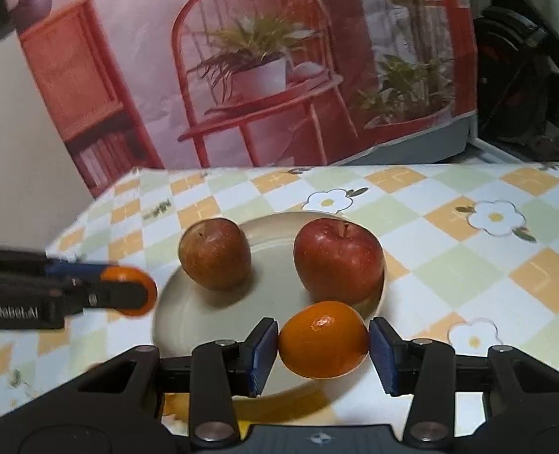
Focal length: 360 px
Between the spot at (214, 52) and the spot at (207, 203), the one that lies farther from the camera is the spot at (214, 52).
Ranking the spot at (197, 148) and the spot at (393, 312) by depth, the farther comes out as the spot at (197, 148).
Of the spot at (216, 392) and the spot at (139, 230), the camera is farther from the spot at (139, 230).
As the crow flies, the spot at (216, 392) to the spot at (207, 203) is 17 inches.
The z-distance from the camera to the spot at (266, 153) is 39 inches.
